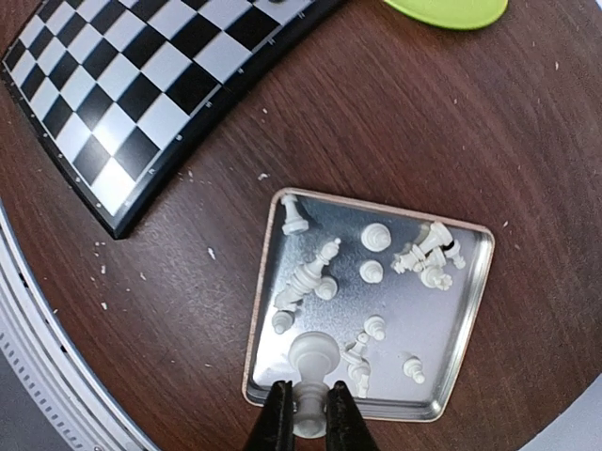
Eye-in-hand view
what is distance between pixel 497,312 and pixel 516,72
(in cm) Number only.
21.0

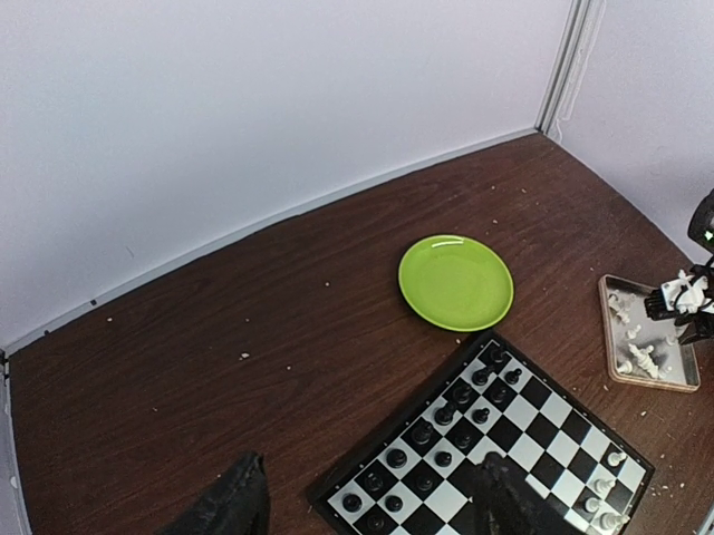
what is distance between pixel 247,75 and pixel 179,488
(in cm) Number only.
47.0

